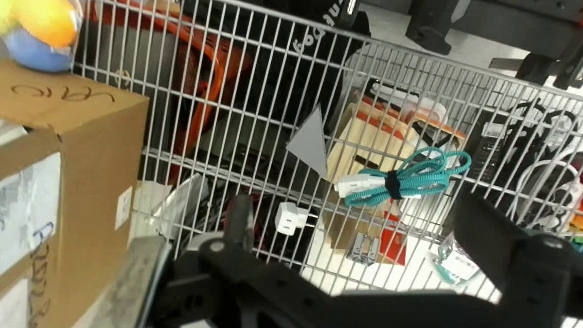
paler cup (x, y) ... Not found
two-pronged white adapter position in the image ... (286, 217)
